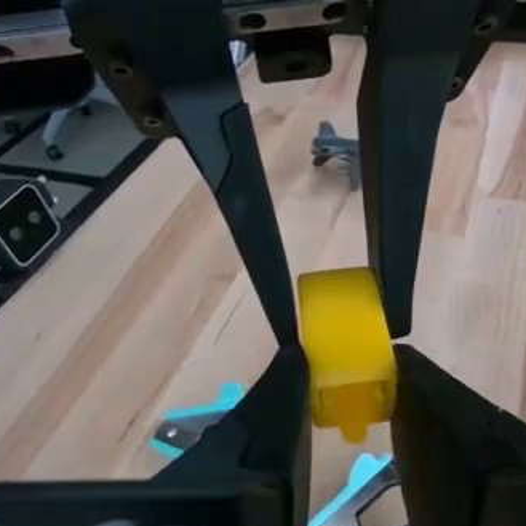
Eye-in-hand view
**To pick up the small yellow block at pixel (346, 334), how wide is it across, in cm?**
1.6 centimetres

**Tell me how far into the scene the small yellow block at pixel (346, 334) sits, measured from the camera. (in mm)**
103 millimetres

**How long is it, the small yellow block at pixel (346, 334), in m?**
0.035 metres

